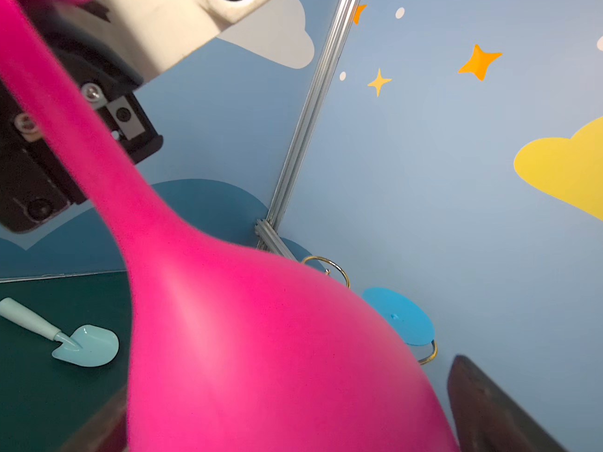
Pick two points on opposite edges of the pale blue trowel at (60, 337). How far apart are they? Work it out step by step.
Physical size ≈ 17.8 cm
Edges: (11, 321), (115, 355)
Size in the image = √((115 − 11)² + (355 − 321)²) = 109 px
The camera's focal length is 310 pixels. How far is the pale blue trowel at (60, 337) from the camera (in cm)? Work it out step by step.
Distance from the camera = focal length × physical size ÷ size in the image = 310 × 17.8 ÷ 109 = 50.6 cm
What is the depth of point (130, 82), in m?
0.127
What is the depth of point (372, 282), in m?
0.668
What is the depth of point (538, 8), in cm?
46.5
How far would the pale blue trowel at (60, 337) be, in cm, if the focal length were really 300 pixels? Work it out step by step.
Distance from the camera = focal length × physical size ÷ size in the image = 300 × 17.8 ÷ 109 = 49.0 cm
